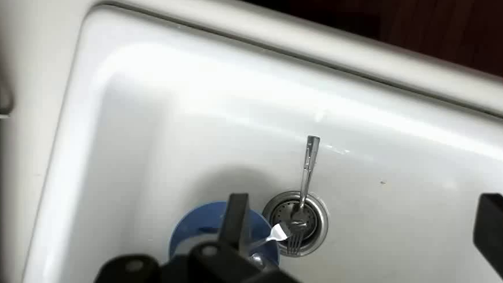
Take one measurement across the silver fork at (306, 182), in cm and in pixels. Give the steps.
True span: about 20.4 cm
Opposite edges: (292, 254), (316, 136)
Span in the image = sqrt((316 - 292)^2 + (254 - 136)^2) = 120 px
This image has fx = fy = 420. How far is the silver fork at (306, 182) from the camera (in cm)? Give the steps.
Distance from the camera = focal length * true span / span in the image = 420 * 20.4 / 120 = 71.4 cm
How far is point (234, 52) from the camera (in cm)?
48.7
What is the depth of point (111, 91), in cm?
52.0
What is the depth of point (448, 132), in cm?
49.4
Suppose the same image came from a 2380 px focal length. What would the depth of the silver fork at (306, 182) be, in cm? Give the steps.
Distance from the camera = focal length * true span / span in the image = 2380 * 20.4 / 120 = 404.6 cm
